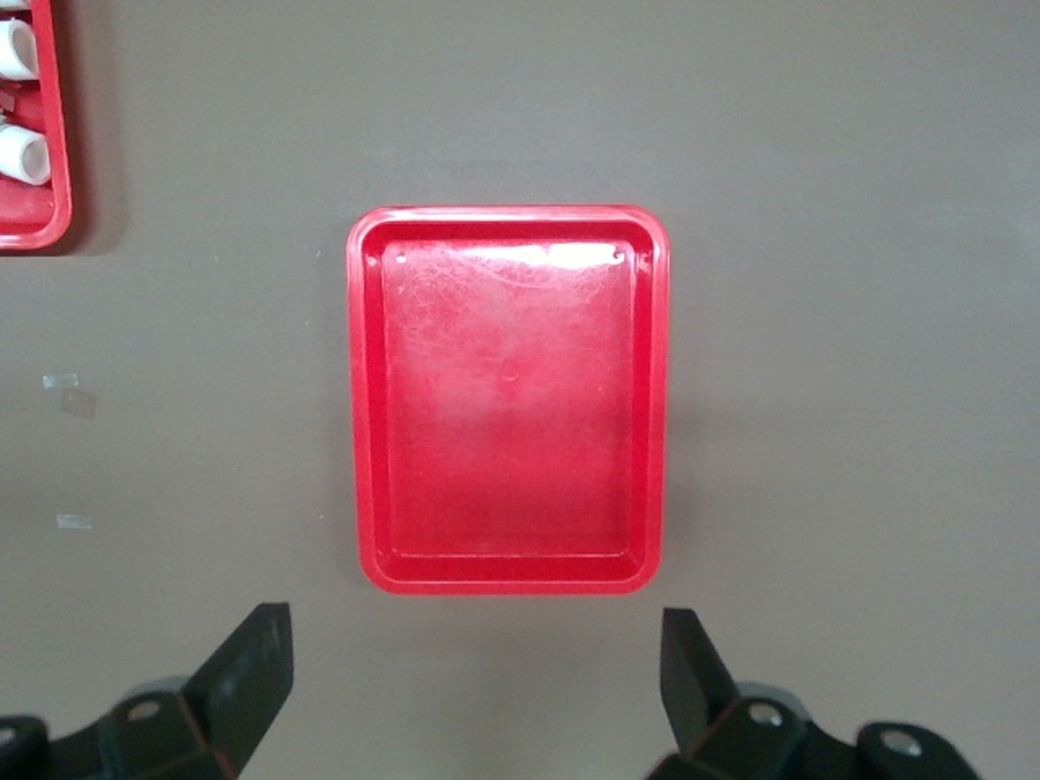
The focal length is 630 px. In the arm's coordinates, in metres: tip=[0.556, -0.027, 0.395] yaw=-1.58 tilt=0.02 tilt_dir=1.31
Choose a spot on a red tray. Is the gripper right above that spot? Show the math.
Red tray: pixel (511, 325)
Going straight down, the gripper lands at: (514, 409)
Error right in the picture ~ -0.002 m
Error up in the picture ~ 0.074 m
Picture right, in the arm's axes = (cos(yaw), sin(yaw)) = (cos(-1.58), sin(-1.58)) = (-0.009, -1.000)
Picture up, in the arm's axes = (-sin(yaw), cos(yaw)) = (1.000, -0.009)
Move = error right * picture right + error up * picture up = -0.002 * (-0.009, -1.000) + 0.074 * (1.000, -0.009) = (0.074, 0.001) m
Target = tip + move = (0.556, -0.027) + (0.074, 0.001) = (0.630, -0.026) m
Distance to move = sqrt(0.074**2 + 0.001**2) = 0.074 m
Lined up (within 0.02 m)? 0.074 >= 0.02, so no
